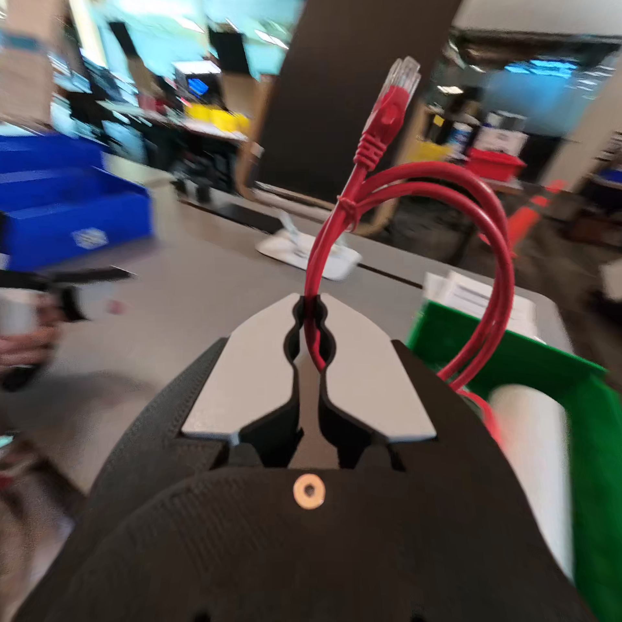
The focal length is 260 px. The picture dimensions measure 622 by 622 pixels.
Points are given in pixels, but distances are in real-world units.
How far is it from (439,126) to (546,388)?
9.013ft

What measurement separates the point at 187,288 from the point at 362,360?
1.581ft

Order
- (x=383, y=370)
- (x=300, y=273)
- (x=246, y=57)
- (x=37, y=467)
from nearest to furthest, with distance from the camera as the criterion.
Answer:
(x=383, y=370) < (x=37, y=467) < (x=300, y=273) < (x=246, y=57)

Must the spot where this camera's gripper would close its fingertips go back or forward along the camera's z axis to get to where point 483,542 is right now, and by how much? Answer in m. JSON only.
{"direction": "back", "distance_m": 0.101}

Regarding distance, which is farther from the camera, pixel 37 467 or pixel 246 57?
pixel 246 57

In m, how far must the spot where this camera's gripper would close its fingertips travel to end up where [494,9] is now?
7.156

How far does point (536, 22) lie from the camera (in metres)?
4.204

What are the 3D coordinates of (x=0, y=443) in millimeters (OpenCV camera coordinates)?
(-327, 140, 275)

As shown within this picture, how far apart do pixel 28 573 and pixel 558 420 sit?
522 mm

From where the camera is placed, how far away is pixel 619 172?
291.1 centimetres

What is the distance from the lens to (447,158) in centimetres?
163.2

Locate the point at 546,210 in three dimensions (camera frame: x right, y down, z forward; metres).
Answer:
(3.900, -1.672, 4.325)

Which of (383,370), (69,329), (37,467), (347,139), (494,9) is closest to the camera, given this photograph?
(383,370)

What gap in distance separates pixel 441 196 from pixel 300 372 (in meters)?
0.301

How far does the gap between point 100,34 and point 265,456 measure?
7172mm

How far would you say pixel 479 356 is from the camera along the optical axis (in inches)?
6.04

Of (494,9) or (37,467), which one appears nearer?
(37,467)

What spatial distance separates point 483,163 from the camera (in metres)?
1.464

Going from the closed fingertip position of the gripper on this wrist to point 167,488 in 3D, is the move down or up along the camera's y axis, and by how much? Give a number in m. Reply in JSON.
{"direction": "down", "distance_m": 0.043}

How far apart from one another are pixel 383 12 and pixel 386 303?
1.630 ft

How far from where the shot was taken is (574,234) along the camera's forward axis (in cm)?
326.3

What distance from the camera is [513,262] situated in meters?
2.542

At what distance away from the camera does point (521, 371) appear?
1.159 feet

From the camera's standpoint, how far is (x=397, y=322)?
48.9 centimetres

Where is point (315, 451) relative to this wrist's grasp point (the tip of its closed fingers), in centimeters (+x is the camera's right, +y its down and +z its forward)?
(0.5, 16.5, 14.9)

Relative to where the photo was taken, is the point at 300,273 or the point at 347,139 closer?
the point at 347,139

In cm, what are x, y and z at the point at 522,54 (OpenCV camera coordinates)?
(361.7, -438.7, 445.9)
